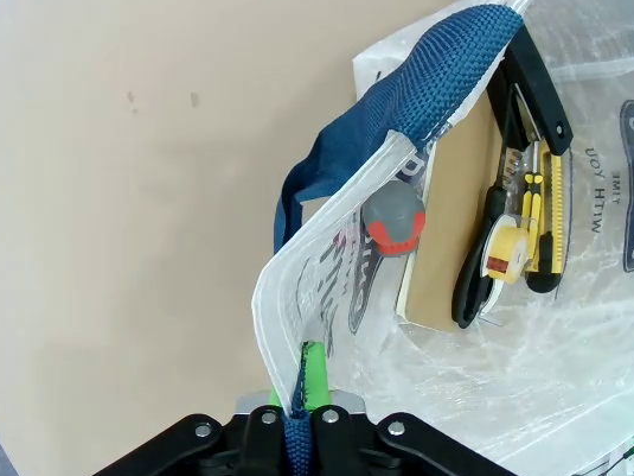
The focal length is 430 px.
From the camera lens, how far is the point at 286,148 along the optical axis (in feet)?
1.165

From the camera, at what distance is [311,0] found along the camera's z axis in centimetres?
33.4

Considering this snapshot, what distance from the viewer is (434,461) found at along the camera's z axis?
8.4 centimetres

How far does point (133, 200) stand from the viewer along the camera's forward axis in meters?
0.346

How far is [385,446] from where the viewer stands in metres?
0.092

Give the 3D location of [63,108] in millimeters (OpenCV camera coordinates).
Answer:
(-223, -116, 323)

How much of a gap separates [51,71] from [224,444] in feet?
1.207

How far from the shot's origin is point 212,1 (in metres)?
0.324

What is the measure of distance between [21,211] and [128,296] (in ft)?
0.431

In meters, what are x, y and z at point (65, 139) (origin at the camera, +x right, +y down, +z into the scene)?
(-0.221, -0.088, 0.328)

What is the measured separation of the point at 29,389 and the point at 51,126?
0.890ft

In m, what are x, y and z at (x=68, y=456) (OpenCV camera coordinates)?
(-0.276, 0.245, 0.381)

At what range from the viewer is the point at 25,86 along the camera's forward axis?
0.314m

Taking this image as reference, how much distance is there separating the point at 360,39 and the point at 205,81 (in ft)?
0.452

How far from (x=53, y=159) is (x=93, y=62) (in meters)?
0.093

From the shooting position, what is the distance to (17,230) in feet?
1.098

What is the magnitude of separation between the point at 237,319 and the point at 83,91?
9.72 inches

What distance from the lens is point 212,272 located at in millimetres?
365
